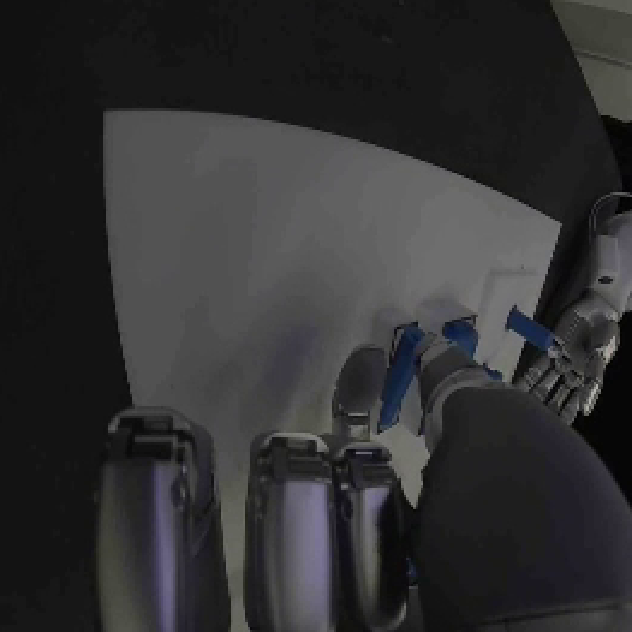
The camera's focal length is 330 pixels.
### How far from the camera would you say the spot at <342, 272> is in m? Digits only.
0.155

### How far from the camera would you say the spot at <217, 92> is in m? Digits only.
0.099

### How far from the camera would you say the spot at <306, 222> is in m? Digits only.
0.135

